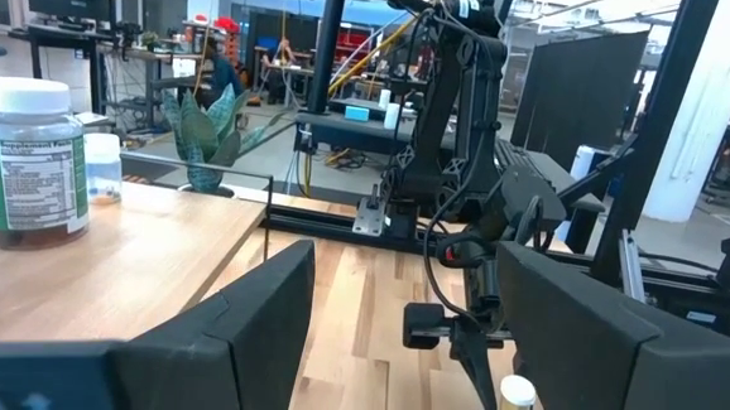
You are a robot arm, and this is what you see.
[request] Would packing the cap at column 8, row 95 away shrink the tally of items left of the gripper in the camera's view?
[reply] yes
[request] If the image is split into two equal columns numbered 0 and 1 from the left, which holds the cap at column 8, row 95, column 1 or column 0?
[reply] column 0
